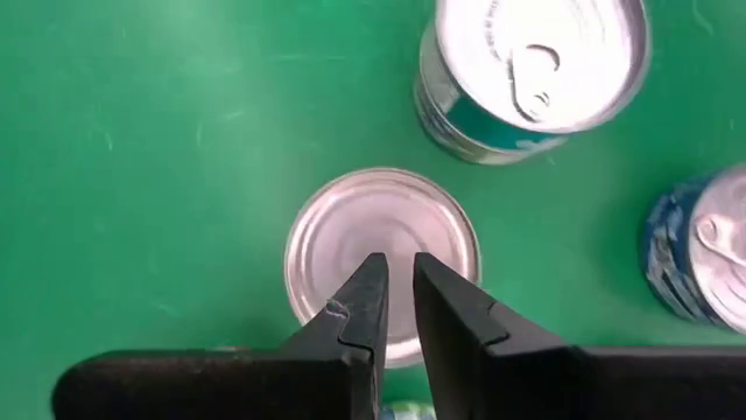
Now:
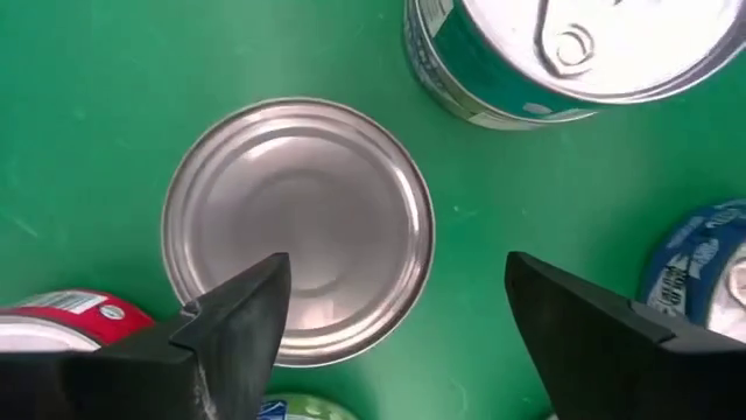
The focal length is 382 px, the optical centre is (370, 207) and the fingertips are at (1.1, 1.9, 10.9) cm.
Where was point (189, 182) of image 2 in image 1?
[299, 240]
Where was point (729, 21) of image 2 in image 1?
[628, 65]
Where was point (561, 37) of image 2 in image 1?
[530, 99]
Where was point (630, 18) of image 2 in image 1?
[567, 75]
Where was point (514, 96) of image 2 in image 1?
[508, 139]
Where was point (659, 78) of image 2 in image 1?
[599, 108]
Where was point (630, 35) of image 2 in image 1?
[572, 88]
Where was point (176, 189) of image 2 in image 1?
[291, 247]
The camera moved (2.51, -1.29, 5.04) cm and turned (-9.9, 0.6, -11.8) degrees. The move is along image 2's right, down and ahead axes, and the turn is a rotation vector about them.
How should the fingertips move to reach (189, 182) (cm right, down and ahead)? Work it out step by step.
Match in image 1: (299, 240)
Lens distortion: small
With the camera's turn undone = (299, 240) rotated by (9.9, -0.6, 11.8) degrees = (296, 159)
Disparity in x = 296 - 189 = 107 px
Pixels from centre = 296 - 370 = -74 px
Depth = (focal length * move right - pixels from centre * move ahead) / disparity = (382 * 2.51 - (-74) * 5.04) / 107 = (958.82 - (-372.96)) / 107 = 1331.78 / 107 = 12.4 cm
Right of the camera = (x - centre x) * depth / focal length = (189 - 370) * 12.4 / 382 = -5.9 cm
Down from the camera = (y - centre y) * depth / focal length = (182 - 207) * 12.4 / 382 = -0.8 cm
From the fingertips = (right, down, depth) - fingertips = (-5.9, -0.8, 12.4) - (1.1, 1.9, 10.9) = (-7.0, -2.7, 1.5) cm
Would closing now pinch that exact spot? no
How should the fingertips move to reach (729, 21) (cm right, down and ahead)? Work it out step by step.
Match in image 1: (628, 65)
Lens distortion: too large to triangulate
Depth by eye ≈ 9.2 cm
Right of the camera = (x - centre x) * depth / focal length = (729 - 370) * 9.2 / 382 = 8.6 cm
Down from the camera = (y - centre y) * depth / focal length = (21 - 207) * 9.2 / 382 = -4.5 cm
From the fingertips = (right, down, depth) - fingertips = (8.6, -4.5, 9.2) - (1.1, 1.9, 10.9) = (7.5, -6.4, -1.7) cm
Would closing now pinch that exact spot? no
